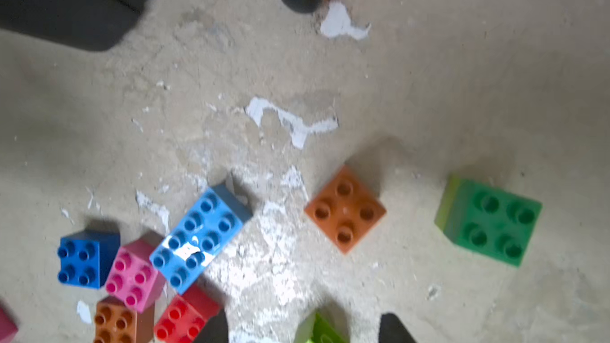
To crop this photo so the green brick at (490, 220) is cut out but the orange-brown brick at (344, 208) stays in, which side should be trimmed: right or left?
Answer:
Right.
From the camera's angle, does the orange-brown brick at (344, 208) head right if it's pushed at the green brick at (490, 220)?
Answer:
Yes.
